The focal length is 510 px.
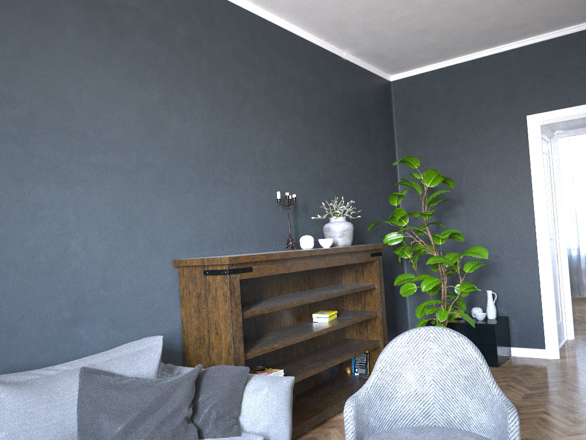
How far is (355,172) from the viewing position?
191 inches

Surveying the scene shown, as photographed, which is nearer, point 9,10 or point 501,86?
point 9,10

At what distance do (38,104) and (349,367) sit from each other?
3173 mm

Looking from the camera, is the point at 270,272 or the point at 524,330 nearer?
the point at 270,272

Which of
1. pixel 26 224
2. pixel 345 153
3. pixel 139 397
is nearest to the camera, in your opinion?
pixel 139 397

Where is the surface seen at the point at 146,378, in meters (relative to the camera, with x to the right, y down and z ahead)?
(-0.62, 0.64, 2.14)

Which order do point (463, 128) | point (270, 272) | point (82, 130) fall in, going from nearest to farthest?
point (82, 130) < point (270, 272) < point (463, 128)

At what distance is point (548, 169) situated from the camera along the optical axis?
17.6 feet

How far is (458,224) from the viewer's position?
5.22 m

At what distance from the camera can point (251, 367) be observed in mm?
3410

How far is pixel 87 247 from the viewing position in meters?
2.56

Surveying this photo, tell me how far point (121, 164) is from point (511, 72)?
3891mm

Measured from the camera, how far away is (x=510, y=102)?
4.91m

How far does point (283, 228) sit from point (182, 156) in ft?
3.51

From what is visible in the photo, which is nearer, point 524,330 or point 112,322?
point 112,322

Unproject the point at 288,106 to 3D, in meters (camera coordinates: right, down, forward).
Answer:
(-0.04, -0.96, 4.04)

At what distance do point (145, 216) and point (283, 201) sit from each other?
1.29 m

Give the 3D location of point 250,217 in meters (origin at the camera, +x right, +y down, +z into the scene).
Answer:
(-0.30, -0.07, 3.58)

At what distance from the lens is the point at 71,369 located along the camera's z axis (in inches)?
84.9

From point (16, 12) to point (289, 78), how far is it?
2148mm

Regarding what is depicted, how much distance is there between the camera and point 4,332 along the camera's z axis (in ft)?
7.27

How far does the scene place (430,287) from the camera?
405cm

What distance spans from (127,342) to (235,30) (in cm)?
225
